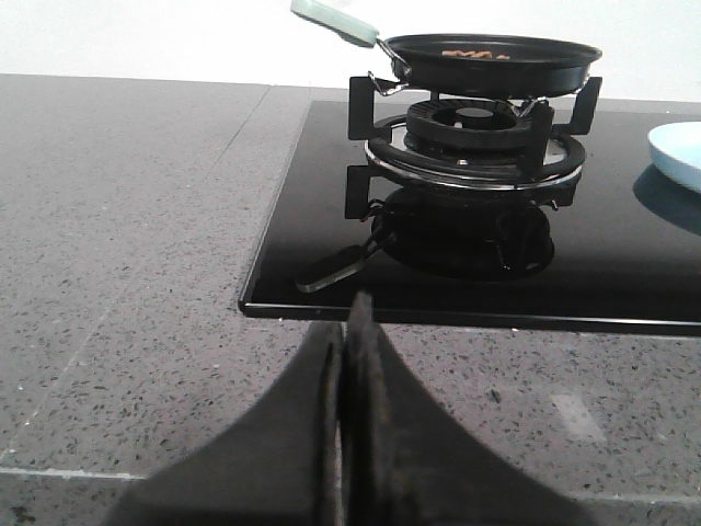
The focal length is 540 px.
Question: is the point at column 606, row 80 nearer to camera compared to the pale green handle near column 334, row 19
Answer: no

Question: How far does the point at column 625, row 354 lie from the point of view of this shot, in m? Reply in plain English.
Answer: The point at column 625, row 354 has a depth from the camera of 0.234 m.

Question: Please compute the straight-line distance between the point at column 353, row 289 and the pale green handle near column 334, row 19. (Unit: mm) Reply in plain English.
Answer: distance from the point at column 353, row 289 to the pale green handle near column 334, row 19 is roughly 197 mm

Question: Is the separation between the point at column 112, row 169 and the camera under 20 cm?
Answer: no

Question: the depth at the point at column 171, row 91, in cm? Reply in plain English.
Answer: Measured from the camera, the point at column 171, row 91 is 64.8 cm away.

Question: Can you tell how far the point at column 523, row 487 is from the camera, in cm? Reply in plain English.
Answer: The point at column 523, row 487 is at a depth of 6.1 cm.

